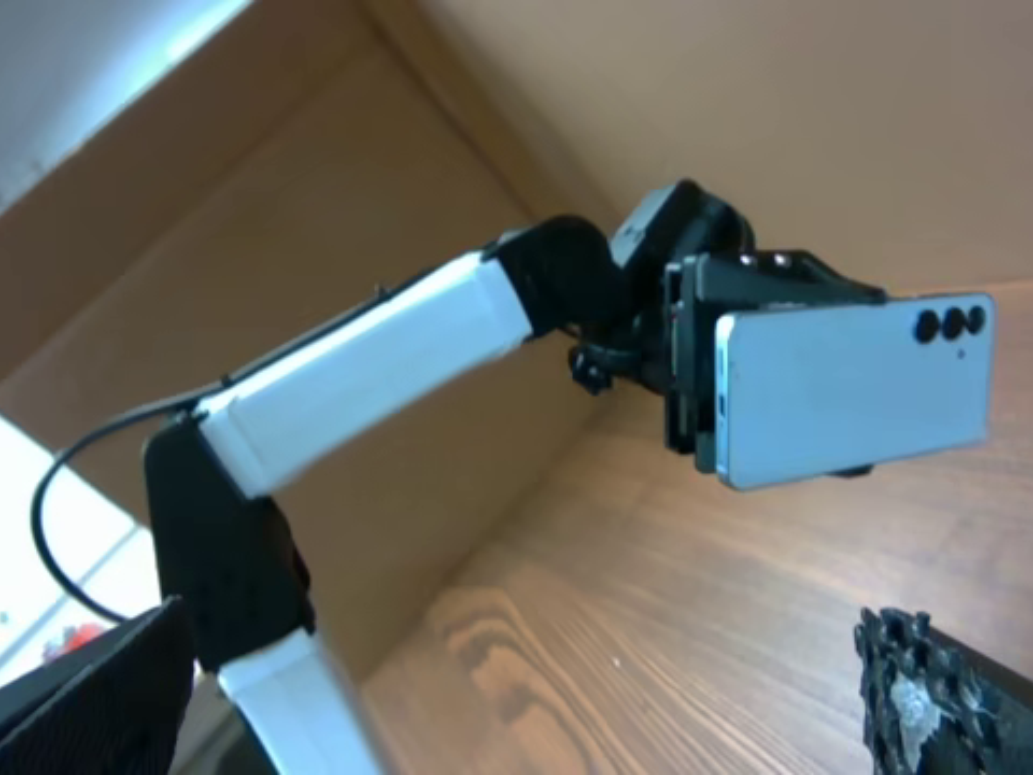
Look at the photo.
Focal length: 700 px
How wide is the phone from the gripper's point of view?
Options: 2.7in | 5.7in
Answer: 2.7in
Estimate depth: the phone.
Options: 18.0in | 11.4in
Answer: 11.4in
